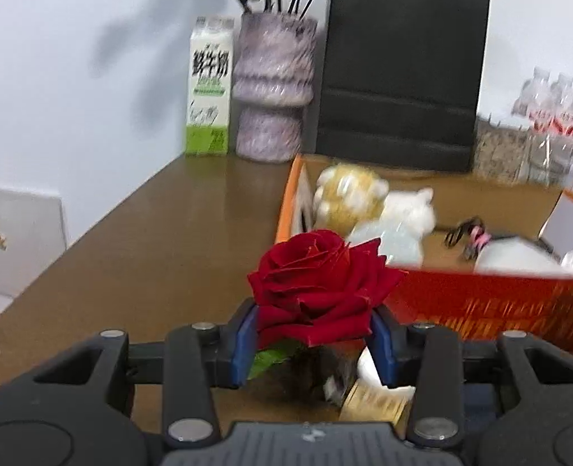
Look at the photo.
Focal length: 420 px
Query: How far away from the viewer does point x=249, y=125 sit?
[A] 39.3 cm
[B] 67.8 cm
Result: [B]
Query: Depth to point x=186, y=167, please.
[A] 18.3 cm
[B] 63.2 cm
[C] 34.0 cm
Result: [B]
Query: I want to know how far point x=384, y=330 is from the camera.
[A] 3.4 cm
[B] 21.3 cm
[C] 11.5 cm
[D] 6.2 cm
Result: [C]
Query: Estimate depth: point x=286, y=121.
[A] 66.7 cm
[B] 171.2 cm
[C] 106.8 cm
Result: [A]
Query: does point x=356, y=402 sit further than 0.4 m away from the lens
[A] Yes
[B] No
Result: [B]
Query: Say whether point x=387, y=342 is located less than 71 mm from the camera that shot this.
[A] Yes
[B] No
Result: [B]
